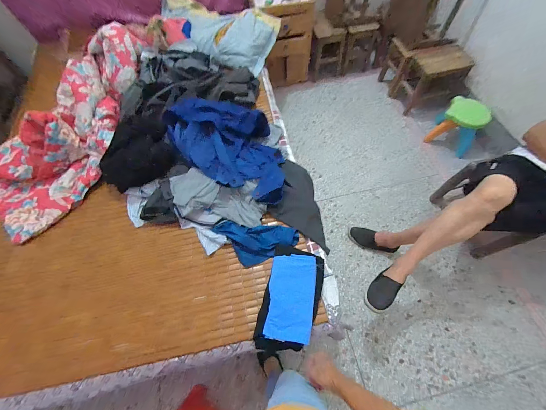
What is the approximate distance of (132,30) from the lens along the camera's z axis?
1.273 metres

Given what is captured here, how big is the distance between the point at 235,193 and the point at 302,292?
1.396 ft

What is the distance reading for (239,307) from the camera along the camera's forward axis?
2.535 ft

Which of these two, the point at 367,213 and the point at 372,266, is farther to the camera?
the point at 367,213

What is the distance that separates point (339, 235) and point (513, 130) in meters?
1.247

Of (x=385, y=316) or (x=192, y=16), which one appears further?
(x=192, y=16)

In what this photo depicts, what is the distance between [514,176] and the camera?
3.101 feet

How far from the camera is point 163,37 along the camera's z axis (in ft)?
4.047

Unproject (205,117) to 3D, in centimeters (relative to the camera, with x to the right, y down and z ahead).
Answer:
(-27.6, -35.6, 95.6)

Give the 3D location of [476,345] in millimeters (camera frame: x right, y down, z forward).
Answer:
(930, 642, 1069)

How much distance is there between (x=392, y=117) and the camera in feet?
5.577

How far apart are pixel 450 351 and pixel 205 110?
59.55 inches

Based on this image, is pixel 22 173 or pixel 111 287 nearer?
pixel 111 287

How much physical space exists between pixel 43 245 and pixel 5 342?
325 mm

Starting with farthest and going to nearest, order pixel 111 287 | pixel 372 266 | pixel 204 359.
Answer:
pixel 372 266 > pixel 111 287 > pixel 204 359

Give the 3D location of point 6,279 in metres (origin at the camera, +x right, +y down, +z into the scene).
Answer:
(-0.883, 0.246, 0.778)

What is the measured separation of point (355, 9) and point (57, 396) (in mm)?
2516

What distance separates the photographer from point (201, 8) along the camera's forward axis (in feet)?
4.933

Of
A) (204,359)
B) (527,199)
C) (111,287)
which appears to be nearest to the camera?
(204,359)

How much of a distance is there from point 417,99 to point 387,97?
0.214 meters

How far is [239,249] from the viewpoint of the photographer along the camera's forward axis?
83.9 cm

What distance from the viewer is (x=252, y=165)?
91.3cm

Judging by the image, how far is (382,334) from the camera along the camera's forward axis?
3.614 ft
